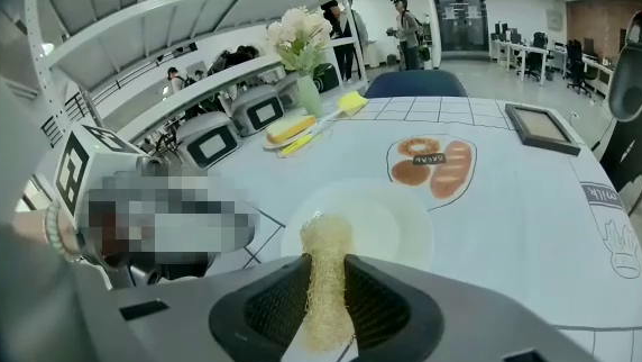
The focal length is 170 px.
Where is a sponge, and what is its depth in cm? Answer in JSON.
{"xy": [283, 129], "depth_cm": 38.3}
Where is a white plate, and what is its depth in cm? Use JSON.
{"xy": [390, 222], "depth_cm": 16.4}
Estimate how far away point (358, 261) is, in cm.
9.4
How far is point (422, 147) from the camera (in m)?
0.24
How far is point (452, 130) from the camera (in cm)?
25.3
